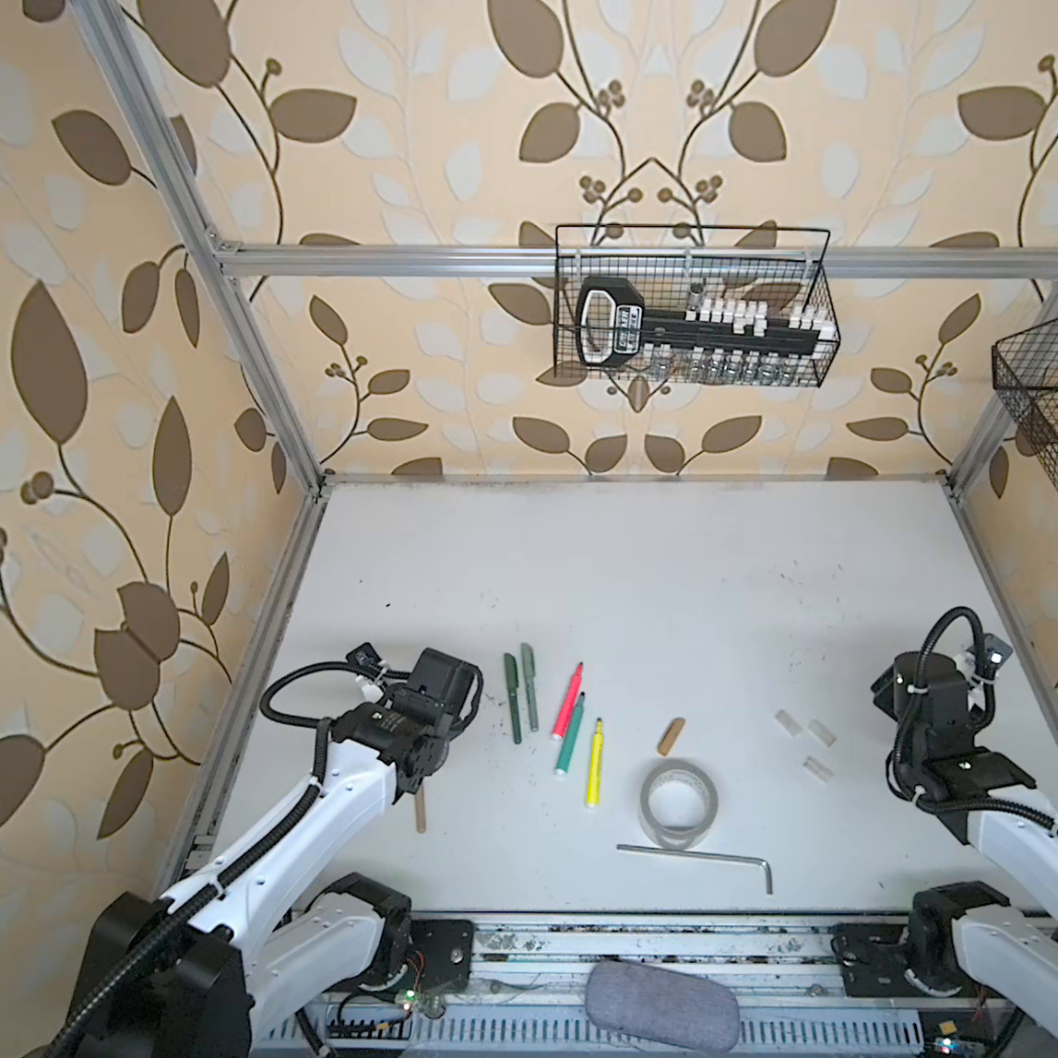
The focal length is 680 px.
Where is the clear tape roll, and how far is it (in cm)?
(680, 802), 86.3 cm
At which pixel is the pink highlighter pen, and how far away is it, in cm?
(562, 722), 92.4 cm
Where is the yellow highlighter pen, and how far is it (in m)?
(595, 766), 0.890 m
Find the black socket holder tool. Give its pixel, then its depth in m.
(614, 327), 0.852 m
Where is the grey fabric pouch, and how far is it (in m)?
(651, 1004), 0.694 m
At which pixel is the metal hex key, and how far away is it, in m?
(702, 855), 0.823 m
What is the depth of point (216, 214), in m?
0.91
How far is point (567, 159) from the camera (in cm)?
84.0
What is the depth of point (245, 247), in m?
0.94
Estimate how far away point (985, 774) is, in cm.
61.1
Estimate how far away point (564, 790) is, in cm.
87.9
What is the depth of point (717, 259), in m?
0.91
